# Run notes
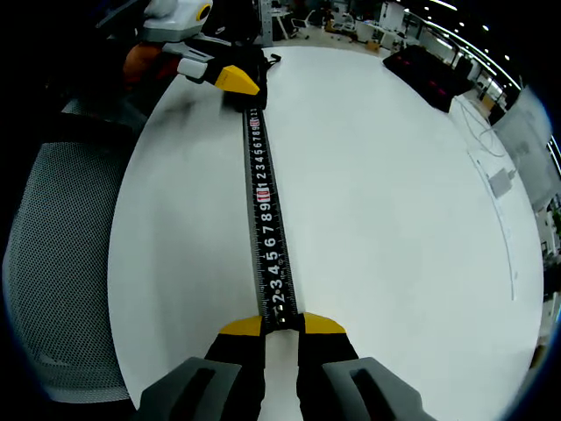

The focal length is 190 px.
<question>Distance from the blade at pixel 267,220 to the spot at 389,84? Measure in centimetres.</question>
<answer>35.8 centimetres</answer>
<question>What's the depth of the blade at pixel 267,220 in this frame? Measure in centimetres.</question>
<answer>12.8 centimetres</answer>
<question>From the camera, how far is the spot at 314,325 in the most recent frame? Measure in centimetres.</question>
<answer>8.9 centimetres</answer>
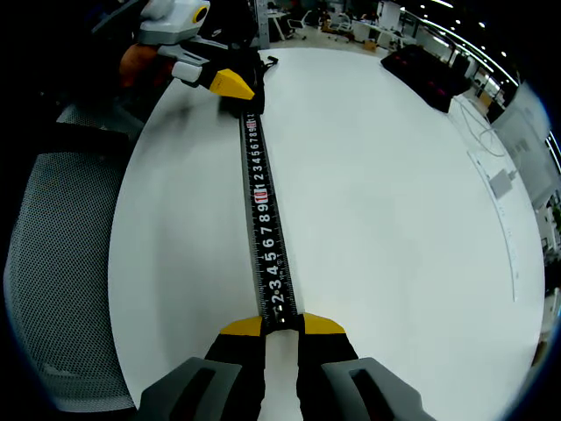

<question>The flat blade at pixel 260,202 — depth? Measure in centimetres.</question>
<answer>13.5 centimetres</answer>
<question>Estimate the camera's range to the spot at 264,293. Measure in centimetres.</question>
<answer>10.9 centimetres</answer>
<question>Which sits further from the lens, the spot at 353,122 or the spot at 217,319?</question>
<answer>the spot at 353,122</answer>
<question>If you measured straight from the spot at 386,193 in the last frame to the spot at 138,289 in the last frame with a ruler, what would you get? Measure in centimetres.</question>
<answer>25.5 centimetres</answer>
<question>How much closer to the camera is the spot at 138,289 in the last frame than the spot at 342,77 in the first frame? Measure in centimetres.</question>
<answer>10.3 centimetres</answer>
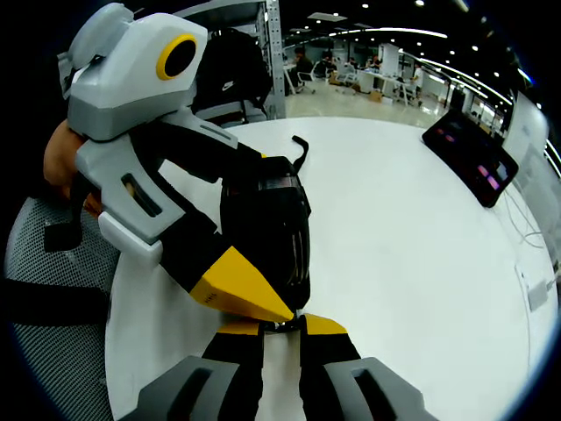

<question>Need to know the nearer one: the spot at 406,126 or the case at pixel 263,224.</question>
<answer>the case at pixel 263,224</answer>
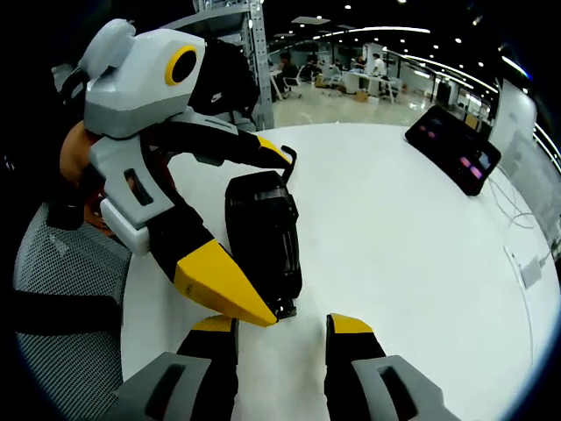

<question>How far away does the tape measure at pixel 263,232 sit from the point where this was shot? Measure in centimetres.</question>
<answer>10.8 centimetres</answer>
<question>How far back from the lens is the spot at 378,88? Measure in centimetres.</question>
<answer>294.5 centimetres</answer>
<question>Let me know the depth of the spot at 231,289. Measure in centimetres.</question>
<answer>7.4 centimetres</answer>
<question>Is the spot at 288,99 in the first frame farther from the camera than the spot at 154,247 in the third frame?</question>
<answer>yep</answer>
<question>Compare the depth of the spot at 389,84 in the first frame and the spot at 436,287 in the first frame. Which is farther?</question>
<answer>the spot at 389,84 in the first frame</answer>
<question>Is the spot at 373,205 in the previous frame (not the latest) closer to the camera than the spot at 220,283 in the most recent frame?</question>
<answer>nope</answer>
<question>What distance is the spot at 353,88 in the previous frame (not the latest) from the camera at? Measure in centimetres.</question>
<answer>309.0 centimetres</answer>
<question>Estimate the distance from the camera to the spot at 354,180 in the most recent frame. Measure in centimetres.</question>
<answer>23.9 centimetres</answer>
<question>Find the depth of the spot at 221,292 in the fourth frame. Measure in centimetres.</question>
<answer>7.1 centimetres</answer>
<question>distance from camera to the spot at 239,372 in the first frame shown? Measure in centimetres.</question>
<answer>4.8 centimetres</answer>
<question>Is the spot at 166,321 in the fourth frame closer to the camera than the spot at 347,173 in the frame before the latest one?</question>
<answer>yep</answer>
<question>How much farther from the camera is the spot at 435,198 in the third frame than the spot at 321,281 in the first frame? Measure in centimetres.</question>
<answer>5.5 centimetres</answer>
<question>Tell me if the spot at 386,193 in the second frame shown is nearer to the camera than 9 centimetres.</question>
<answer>nope</answer>
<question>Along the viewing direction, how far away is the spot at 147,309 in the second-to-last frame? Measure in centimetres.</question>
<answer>13.0 centimetres</answer>
